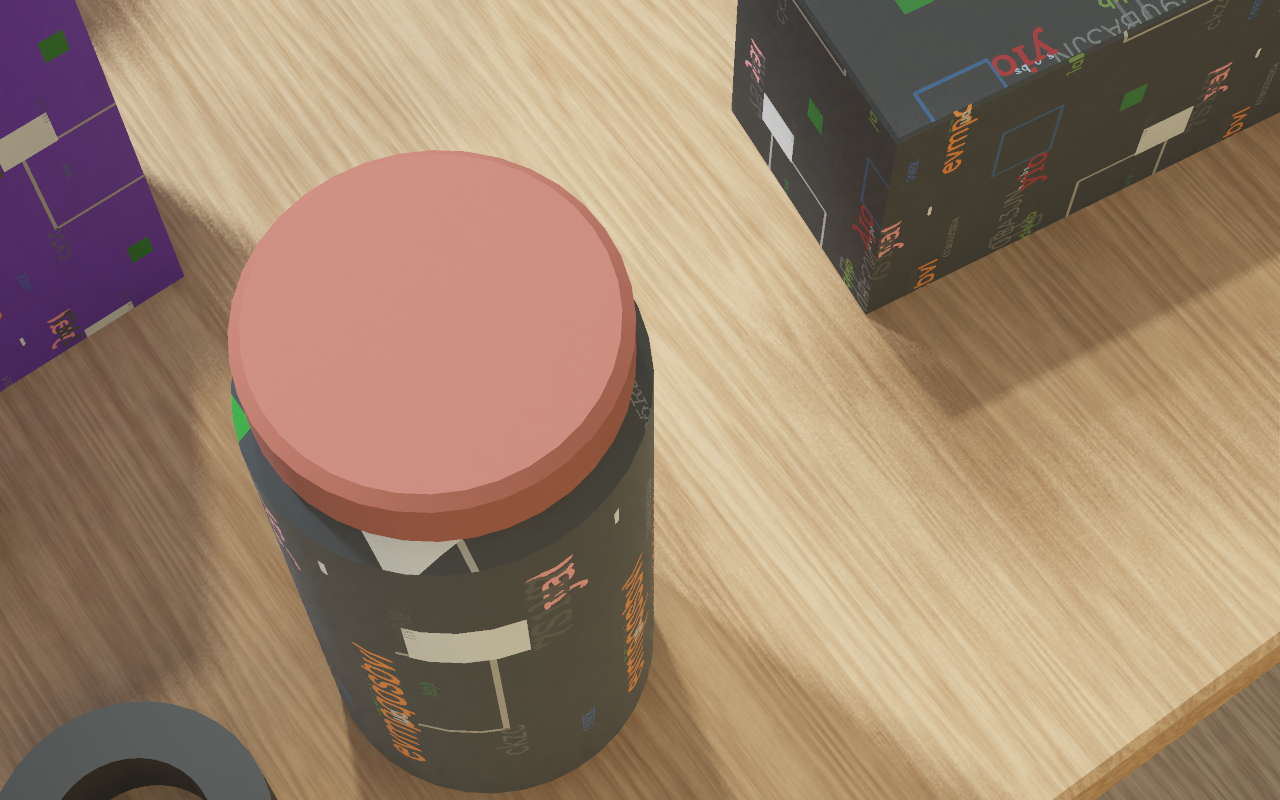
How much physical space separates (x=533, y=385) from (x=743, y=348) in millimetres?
170

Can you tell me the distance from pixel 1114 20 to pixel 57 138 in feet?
0.678

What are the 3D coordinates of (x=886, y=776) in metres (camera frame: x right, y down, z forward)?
(0.049, 0.075, 0.444)

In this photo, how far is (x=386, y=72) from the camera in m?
0.517

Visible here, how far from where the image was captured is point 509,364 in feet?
1.055

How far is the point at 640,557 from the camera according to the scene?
1.243 ft

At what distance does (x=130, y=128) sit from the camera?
51.0cm

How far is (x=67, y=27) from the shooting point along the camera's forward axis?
0.404 m

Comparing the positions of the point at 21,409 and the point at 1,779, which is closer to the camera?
the point at 1,779

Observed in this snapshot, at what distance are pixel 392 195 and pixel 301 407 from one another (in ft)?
0.122

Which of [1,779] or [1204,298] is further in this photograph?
[1204,298]

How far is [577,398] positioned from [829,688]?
0.500ft

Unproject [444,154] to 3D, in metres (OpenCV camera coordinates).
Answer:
(-0.030, -0.037, 0.337)

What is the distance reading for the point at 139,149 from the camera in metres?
0.508

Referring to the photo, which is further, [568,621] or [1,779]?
[1,779]

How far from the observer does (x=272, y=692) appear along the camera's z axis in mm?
452

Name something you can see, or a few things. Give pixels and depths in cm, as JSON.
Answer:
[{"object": "jar", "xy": [456, 459], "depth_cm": 31.5}]

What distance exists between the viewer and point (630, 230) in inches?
19.61
